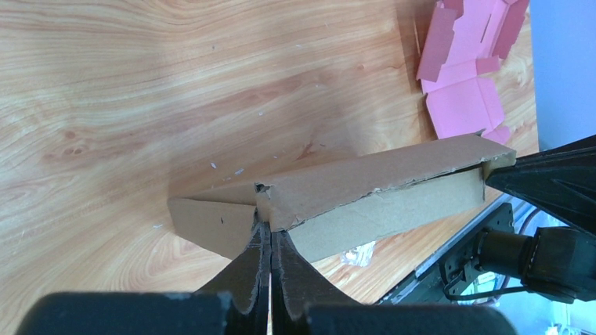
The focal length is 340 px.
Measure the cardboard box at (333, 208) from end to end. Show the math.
Actual span ≈ 21.2 cm
Edge pixels: (188, 239), (483, 178)
Apparent span = √((483 - 188)² + (239 - 178)²) = 301 px
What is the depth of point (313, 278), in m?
0.088
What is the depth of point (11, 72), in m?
0.199
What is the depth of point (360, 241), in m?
0.179
